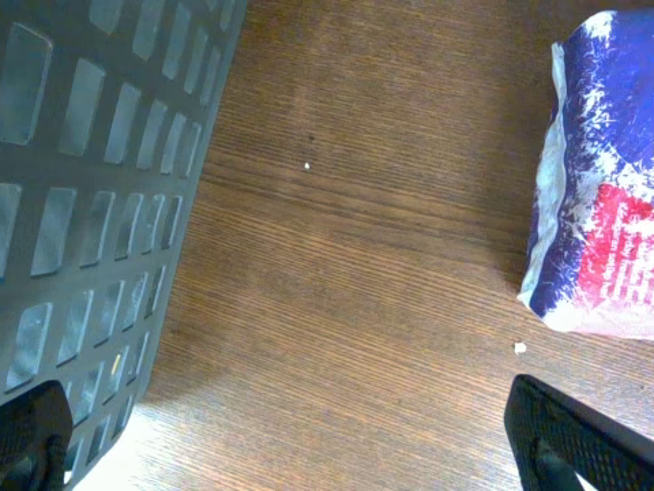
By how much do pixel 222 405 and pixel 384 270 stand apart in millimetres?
132

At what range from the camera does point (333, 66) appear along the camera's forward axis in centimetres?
25.6

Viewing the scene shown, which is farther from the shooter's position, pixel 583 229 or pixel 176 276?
pixel 176 276

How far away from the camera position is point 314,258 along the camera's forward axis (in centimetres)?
26.1

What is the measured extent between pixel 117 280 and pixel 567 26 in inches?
10.00

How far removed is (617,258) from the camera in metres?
0.18

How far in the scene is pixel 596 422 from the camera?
7.7 centimetres

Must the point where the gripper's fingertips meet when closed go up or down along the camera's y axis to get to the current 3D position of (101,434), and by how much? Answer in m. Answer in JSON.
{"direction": "down", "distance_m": 0.057}

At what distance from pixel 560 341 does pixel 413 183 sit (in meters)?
0.12

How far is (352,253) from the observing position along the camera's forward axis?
0.846 ft

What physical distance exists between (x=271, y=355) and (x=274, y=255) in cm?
6.1

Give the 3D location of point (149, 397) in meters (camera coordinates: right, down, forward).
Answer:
(-0.116, 0.099, 0.280)

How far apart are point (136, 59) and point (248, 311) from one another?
0.16 metres

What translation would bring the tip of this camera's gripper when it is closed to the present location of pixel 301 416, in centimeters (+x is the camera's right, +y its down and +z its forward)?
(-0.7, 6.9, 17.1)

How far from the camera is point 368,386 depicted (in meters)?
0.26

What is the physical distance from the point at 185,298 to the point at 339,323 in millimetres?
98

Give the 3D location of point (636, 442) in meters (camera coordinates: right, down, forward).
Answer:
(0.048, 0.031, 0.072)

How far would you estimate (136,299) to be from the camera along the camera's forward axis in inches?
8.01

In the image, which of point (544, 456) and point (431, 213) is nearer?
point (544, 456)

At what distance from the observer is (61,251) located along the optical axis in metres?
0.13

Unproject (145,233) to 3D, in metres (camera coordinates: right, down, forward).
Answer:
(-0.083, -0.005, 0.195)

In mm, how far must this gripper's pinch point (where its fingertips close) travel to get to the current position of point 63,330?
98

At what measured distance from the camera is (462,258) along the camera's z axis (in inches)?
9.81

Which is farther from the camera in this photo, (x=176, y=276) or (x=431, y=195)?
(x=176, y=276)

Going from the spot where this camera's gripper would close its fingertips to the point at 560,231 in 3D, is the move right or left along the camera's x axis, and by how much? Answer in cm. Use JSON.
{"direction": "right", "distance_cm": 10.9}

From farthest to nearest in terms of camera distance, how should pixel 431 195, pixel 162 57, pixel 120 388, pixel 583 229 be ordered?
1. pixel 431 195
2. pixel 120 388
3. pixel 583 229
4. pixel 162 57

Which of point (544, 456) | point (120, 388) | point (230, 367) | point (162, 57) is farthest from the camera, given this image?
point (230, 367)
